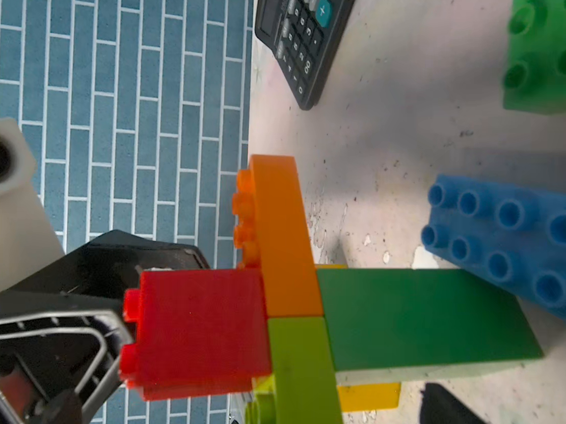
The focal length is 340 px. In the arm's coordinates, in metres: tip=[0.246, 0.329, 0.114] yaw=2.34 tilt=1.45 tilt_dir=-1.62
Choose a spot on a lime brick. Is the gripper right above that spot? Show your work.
Lime brick: pixel (303, 407)
Going straight down, the gripper lands at: (285, 400)
Offset right in the picture ~ 0.002 m
Offset up in the picture ~ -0.001 m
Picture right, in the arm's axes = (cos(yaw), sin(yaw)) = (cos(2.34), sin(2.34)) = (-0.696, 0.718)
Picture up, in the arm's axes = (-sin(yaw), cos(yaw)) = (-0.718, -0.696)
Move = offset right * picture right + offset up * picture up = 0.002 * (-0.696, 0.718) + (-0.001) * (-0.718, -0.696) = (-0.001, 0.002) m
Goal = tip + move = (0.246, 0.329) + (-0.001, 0.002) = (0.245, 0.331) m
Length of the move = sqrt((-0.001)**2 + 0.002**2) = 0.002 m
Lined up (within 0.02 m)? 0.002 < 0.02, so yes
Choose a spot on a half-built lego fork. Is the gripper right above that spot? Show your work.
Half-built lego fork: pixel (293, 312)
Going straight down, the gripper lands at: (285, 400)
Offset right in the picture ~ -0.003 m
Offset up in the picture ~ 0.023 m
Picture right, in the arm's axes = (cos(yaw), sin(yaw)) = (cos(2.34), sin(2.34)) = (-0.696, 0.718)
Picture up, in the arm's axes = (-sin(yaw), cos(yaw)) = (-0.718, -0.696)
Move = offset right * picture right + offset up * picture up = -0.003 * (-0.696, 0.718) + 0.023 * (-0.718, -0.696) = (-0.014, -0.018) m
Goal = tip + move = (0.246, 0.329) + (-0.014, -0.018) = (0.232, 0.311) m
Length of the move = sqrt((-0.014)**2 + (-0.018)**2) = 0.023 m
Lined up (within 0.02 m)? 0.023 >= 0.02, so no
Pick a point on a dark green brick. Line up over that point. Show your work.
Dark green brick: pixel (421, 316)
Going straight down, the gripper lands at: (285, 400)
Offset right in the picture ~ -0.005 m, ignoring height (the point only appears right of the landing spot because of the viewpoint)
Offset up in the picture ~ 0.023 m
Picture right, in the arm's axes = (cos(yaw), sin(yaw)) = (cos(2.34), sin(2.34)) = (-0.696, 0.718)
Picture up, in the arm's axes = (-sin(yaw), cos(yaw)) = (-0.718, -0.696)
Move = offset right * picture right + offset up * picture up = -0.005 * (-0.696, 0.718) + 0.023 * (-0.718, -0.696) = (-0.013, -0.020) m
Goal = tip + move = (0.246, 0.329) + (-0.013, -0.020) = (0.233, 0.309) m
Length of the move = sqrt((-0.013)**2 + (-0.020)**2) = 0.024 m
Lined up before the move (within 0.02 m)? 0.024 >= 0.02, so no
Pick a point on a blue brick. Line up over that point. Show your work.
Blue brick: pixel (542, 248)
Going straight down, the gripper lands at: (285, 400)
Offset right in the picture ~ 0.023 m
Offset up in the picture ~ 0.039 m
Picture right, in the arm's axes = (cos(yaw), sin(yaw)) = (cos(2.34), sin(2.34)) = (-0.696, 0.718)
Picture up, in the arm's axes = (-sin(yaw), cos(yaw)) = (-0.718, -0.696)
Move = offset right * picture right + offset up * picture up = 0.023 * (-0.696, 0.718) + 0.039 * (-0.718, -0.696) = (-0.044, -0.011) m
Goal = tip + move = (0.246, 0.329) + (-0.044, -0.011) = (0.202, 0.318) m
Length of the move = sqrt((-0.044)**2 + (-0.011)**2) = 0.045 m
Lined up before the move (within 0.02 m)? 0.045 >= 0.02, so no
